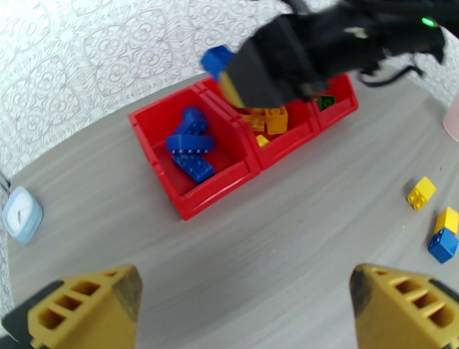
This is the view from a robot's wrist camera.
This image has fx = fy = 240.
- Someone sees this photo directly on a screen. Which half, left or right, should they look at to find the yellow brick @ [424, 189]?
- Right
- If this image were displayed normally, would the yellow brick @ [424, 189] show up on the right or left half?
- Right
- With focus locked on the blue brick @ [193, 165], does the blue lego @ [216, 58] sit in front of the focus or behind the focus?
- In front of the focus
